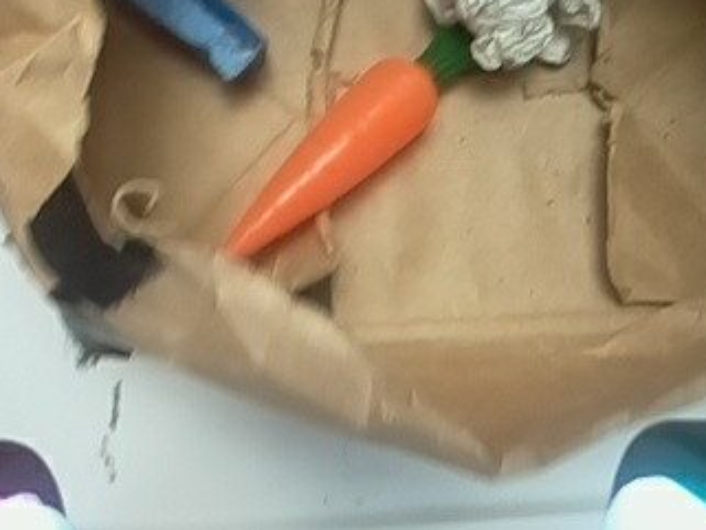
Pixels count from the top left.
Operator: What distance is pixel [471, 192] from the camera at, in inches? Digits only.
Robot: 10.9
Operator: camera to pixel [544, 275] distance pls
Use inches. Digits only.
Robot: 10.9
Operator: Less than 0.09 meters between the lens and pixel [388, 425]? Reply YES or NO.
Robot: NO
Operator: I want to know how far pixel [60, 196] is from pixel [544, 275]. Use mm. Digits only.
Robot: 184
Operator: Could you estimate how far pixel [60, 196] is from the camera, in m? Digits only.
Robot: 0.151
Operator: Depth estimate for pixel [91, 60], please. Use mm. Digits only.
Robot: 174
